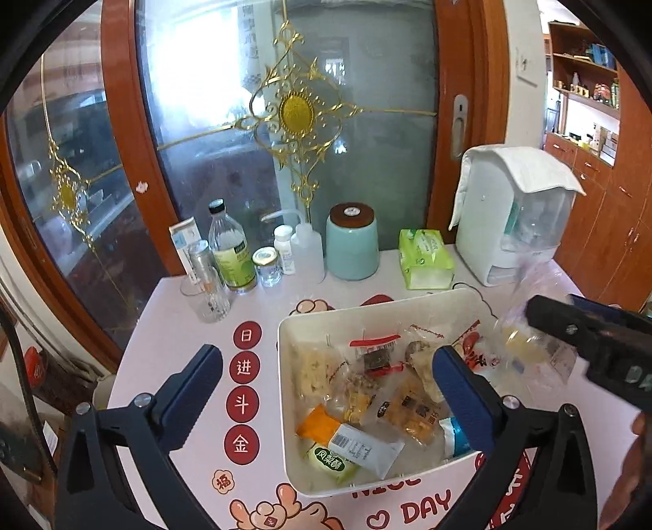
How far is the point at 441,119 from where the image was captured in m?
0.416

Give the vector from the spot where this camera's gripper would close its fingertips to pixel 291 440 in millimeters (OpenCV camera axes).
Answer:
(-38, 155, 112)

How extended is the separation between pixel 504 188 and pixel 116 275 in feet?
5.695

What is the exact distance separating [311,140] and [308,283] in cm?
29.6

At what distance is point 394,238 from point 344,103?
1.180ft

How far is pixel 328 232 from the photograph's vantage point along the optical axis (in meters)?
0.485

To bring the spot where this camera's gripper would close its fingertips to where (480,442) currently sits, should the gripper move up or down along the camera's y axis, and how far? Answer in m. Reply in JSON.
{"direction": "down", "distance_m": 0.022}

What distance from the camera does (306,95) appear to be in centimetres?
37.9

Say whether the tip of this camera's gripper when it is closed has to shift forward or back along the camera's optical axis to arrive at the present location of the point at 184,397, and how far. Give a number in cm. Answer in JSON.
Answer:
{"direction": "back", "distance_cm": 5.9}

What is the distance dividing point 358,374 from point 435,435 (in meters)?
0.143

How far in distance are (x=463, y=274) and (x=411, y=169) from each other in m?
0.269

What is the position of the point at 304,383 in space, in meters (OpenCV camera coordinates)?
(-0.028, 0.152, 0.333)

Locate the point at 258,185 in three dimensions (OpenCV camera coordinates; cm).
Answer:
(-14.0, -19.2, 49.2)

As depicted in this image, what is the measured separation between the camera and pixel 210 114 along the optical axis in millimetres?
374

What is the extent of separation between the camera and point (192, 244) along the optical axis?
0.486 metres

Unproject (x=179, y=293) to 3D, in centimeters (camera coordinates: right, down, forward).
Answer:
(-35.2, 4.1, 53.7)

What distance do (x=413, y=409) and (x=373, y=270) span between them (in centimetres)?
31.3

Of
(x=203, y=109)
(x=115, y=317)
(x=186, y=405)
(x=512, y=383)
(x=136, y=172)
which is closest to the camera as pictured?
(x=186, y=405)

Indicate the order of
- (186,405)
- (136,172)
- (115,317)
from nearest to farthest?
(186,405) → (136,172) → (115,317)

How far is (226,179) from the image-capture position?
0.470m

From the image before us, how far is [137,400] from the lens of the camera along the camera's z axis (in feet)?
0.197

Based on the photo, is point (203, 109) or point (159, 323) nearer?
point (203, 109)

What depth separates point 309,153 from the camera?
0.460 meters

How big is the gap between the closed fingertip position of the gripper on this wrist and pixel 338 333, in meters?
0.265

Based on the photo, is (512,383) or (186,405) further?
(512,383)

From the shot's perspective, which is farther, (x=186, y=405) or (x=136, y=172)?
(x=136, y=172)

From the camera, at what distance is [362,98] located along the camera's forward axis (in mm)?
395
